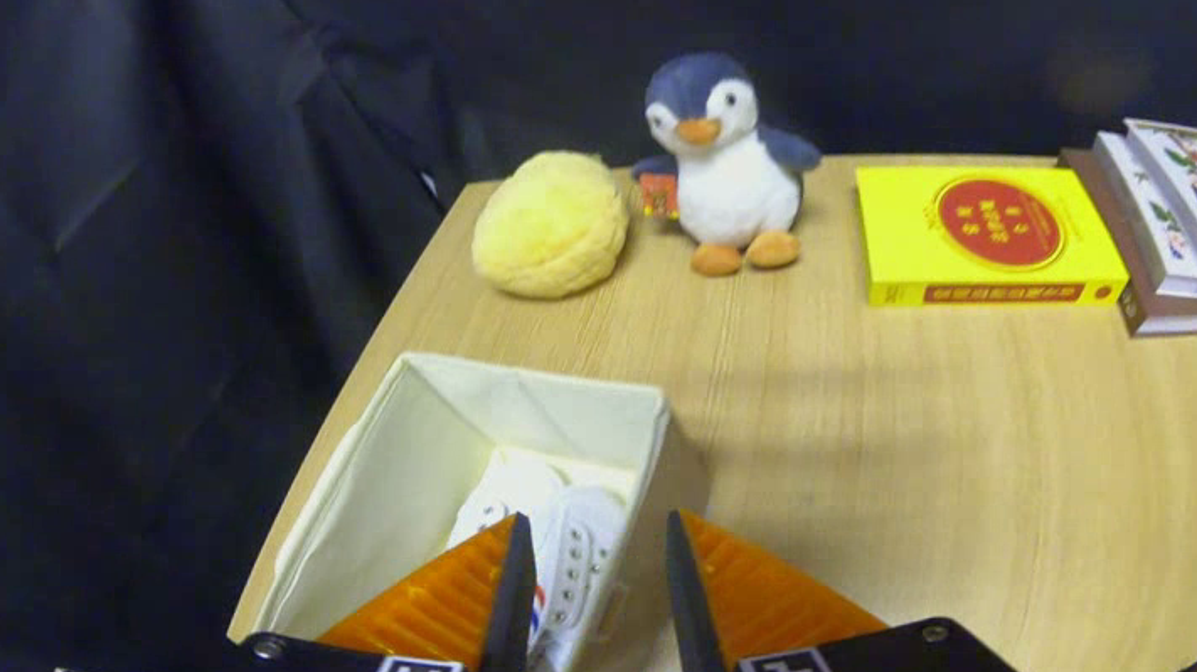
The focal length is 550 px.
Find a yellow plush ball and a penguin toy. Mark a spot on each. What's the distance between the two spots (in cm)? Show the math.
Yellow plush ball: pixel (551, 223), depth ≈ 49.7 cm
Penguin toy: pixel (723, 162), depth ≈ 46.0 cm
Gap in the image plane ≈ 16.2 cm
Depth gap = 49.7 − 46.0 = 3.7 cm
Distance = √(gap in the image plane² + depth gap²) = √(16.2² + 3.7²) = 16.6 cm
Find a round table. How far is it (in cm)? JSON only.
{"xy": [977, 460], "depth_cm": 31.1}
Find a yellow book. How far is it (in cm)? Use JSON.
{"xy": [985, 236], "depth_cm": 39.9}
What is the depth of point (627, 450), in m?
0.354
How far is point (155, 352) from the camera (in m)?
0.621
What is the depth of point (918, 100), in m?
0.558
